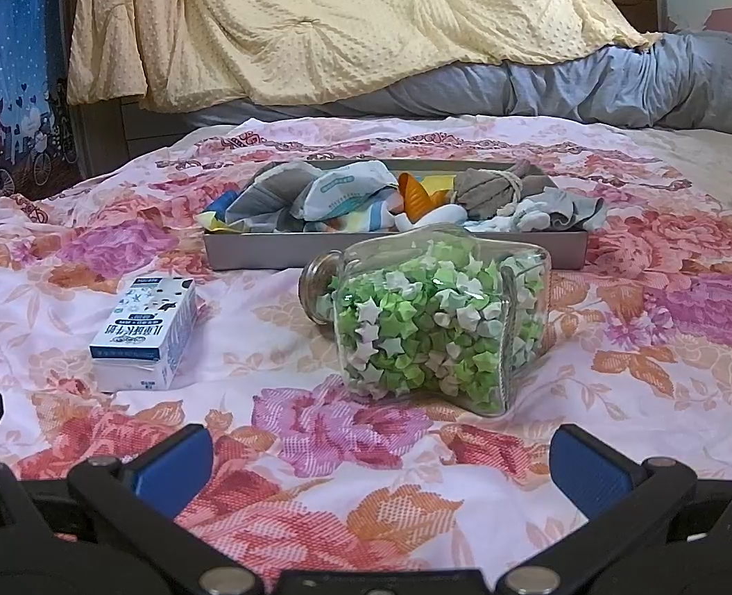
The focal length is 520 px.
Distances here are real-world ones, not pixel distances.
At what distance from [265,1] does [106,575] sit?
60.93 inches

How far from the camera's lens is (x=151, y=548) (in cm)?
6.5

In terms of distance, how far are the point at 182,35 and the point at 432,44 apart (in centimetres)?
70.2

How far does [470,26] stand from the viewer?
124.4cm

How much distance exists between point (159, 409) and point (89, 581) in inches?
12.55

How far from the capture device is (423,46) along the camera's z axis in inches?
49.84

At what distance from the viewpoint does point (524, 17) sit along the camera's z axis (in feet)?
3.980

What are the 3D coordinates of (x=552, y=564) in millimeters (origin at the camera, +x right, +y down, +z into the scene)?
(26, 37, 61)

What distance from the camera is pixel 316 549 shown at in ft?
0.790

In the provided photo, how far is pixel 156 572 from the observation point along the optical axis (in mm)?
59

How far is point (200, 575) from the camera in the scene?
0.196ft

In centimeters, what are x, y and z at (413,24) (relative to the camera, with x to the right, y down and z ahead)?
(12.3, -77.6, 131.1)

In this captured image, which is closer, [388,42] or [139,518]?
[139,518]

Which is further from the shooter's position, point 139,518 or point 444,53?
point 444,53

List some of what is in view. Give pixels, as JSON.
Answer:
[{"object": "shallow grey rectangular tray", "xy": [265, 253]}]

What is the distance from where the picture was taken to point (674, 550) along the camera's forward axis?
0.058m

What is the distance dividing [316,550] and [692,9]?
1.885 metres
